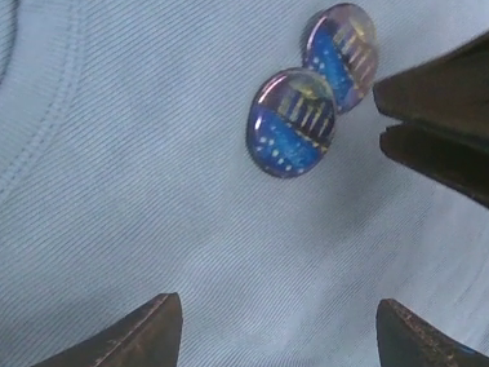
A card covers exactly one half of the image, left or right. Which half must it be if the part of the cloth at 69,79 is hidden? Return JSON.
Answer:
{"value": "left"}
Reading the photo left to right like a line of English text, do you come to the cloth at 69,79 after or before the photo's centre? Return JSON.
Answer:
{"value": "before"}
